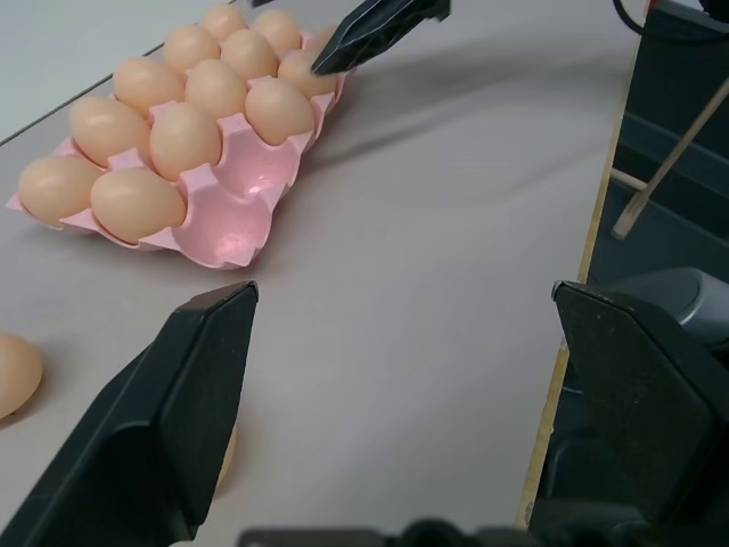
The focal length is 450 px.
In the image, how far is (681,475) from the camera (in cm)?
6.4

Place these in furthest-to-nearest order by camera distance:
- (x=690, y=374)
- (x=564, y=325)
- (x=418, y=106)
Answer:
(x=418, y=106), (x=564, y=325), (x=690, y=374)

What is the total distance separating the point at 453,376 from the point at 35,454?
0.18 m

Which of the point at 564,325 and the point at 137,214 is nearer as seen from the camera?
the point at 564,325

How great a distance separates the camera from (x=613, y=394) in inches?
3.18

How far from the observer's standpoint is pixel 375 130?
0.32m

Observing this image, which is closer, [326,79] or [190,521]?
[190,521]

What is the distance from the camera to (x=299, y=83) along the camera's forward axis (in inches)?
11.04

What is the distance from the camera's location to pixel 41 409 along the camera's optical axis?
0.620 feet

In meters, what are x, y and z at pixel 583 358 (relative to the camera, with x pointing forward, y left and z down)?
(0.092, -0.045, 0.017)

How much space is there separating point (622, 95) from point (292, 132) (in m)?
0.28

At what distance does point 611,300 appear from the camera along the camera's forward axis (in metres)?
0.08

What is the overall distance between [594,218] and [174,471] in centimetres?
28.2

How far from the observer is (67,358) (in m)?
0.20

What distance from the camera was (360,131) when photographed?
0.32 metres

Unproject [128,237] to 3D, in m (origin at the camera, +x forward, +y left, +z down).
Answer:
(0.220, 0.117, -0.019)

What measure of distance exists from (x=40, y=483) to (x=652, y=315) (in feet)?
0.31

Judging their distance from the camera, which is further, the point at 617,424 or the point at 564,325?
the point at 564,325

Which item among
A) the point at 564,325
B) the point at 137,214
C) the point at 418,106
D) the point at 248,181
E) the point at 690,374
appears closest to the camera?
the point at 690,374

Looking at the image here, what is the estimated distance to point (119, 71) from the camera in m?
0.27

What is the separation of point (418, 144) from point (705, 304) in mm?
283

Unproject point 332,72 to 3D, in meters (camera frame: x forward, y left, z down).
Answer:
(0.267, 0.020, -0.122)

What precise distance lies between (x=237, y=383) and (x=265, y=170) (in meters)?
0.20
